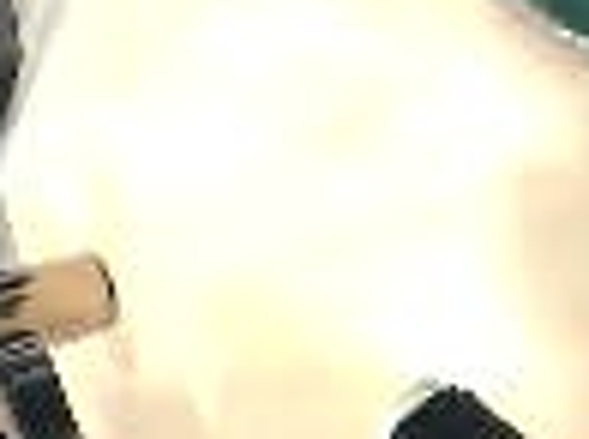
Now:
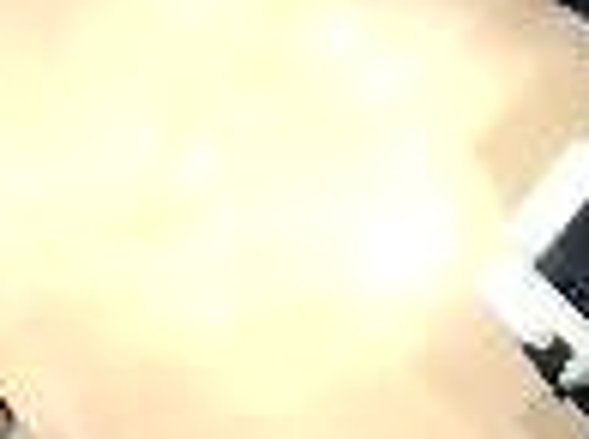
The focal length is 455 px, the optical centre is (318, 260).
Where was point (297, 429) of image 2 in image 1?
[408, 285]
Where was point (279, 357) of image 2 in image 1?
[413, 231]
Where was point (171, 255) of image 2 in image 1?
[360, 163]
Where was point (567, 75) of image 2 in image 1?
[587, 95]
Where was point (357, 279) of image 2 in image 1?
[474, 182]
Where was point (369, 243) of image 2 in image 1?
[485, 163]
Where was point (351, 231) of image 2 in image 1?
[477, 155]
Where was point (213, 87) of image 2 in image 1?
[420, 74]
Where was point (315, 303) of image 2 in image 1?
[446, 195]
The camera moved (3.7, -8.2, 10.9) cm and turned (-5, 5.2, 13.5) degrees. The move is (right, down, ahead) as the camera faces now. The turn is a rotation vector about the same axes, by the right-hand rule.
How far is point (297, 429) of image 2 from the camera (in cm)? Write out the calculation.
In image 1: (408, 285)
Lens distortion: too large to triangulate
Depth by eye ≈ 16.6 cm
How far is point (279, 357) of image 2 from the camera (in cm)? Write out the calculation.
In image 1: (413, 231)
Lens distortion: small
Without the rotation = (413, 231) rotated by (5, -5.2, -13.5) degrees = (358, 175)
Shift in y = 175 - 357 = -182 px
Pixels from centre = 175 - 260 = -85 px
Depth = (focal length × move down - pixels from centre × move ahead) / shift = (455 × (-8.2) - (-85) × 10.9) / (-182) = (-3731 - (-926.5)) / (-182) = -2804.5 / (-182) = 15.4 cm
